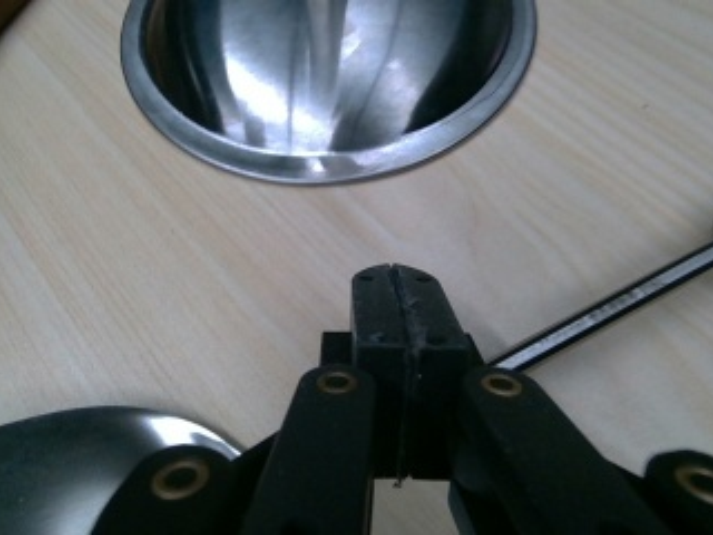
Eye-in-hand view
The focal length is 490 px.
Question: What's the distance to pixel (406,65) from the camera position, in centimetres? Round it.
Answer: approximately 16 cm

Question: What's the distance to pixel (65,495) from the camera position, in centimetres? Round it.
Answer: approximately 11 cm

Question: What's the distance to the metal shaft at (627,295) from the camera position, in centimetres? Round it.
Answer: approximately 12 cm

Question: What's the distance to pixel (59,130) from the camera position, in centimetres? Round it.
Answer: approximately 16 cm

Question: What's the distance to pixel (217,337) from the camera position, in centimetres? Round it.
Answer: approximately 13 cm

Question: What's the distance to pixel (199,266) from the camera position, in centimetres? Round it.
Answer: approximately 14 cm

